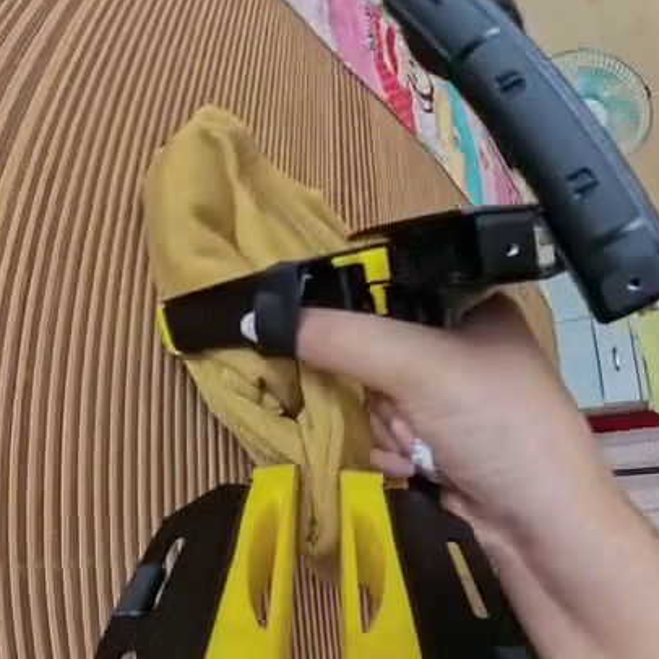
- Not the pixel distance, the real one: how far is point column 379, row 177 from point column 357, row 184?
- Looks like 60mm.
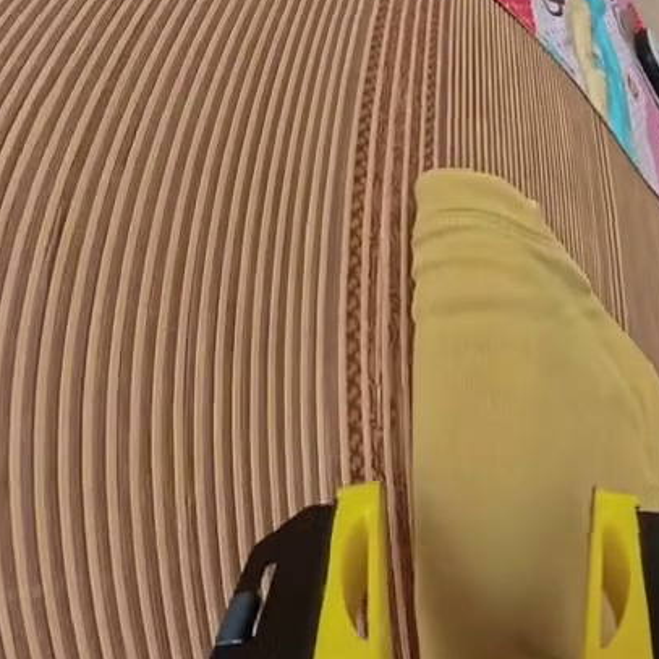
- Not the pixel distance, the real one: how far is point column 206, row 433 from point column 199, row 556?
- Looks like 39mm.
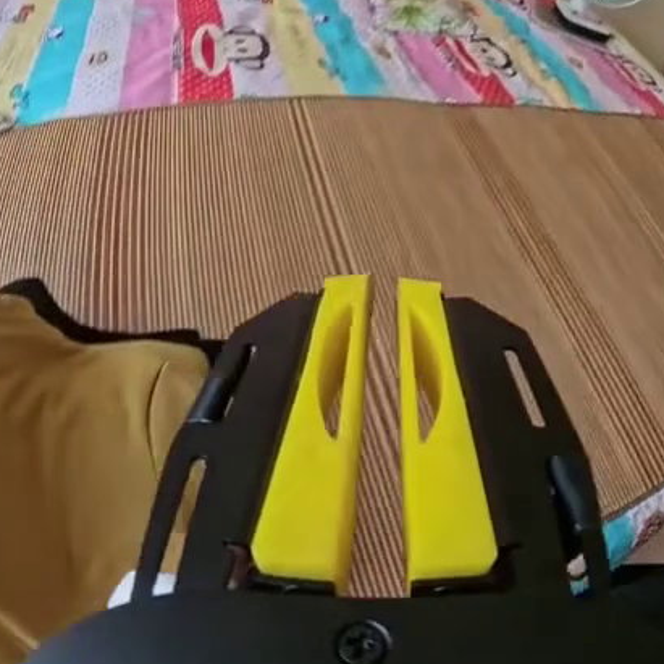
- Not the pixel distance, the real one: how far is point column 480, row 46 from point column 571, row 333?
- Looks like 806mm.
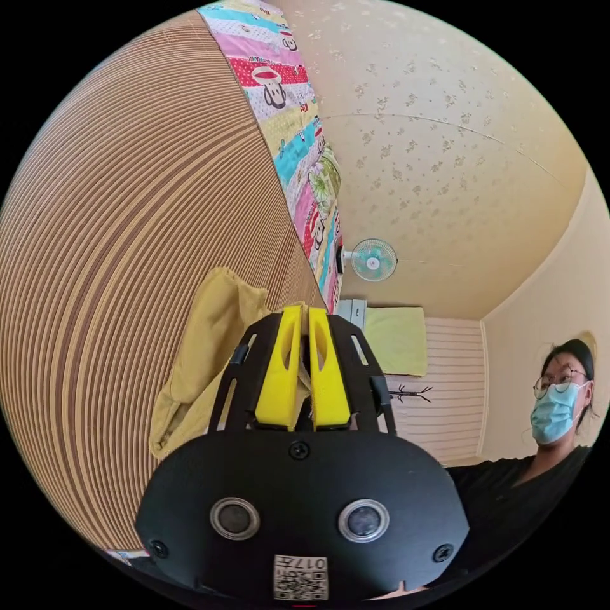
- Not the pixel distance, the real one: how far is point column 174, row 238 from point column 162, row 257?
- Looks like 28mm.
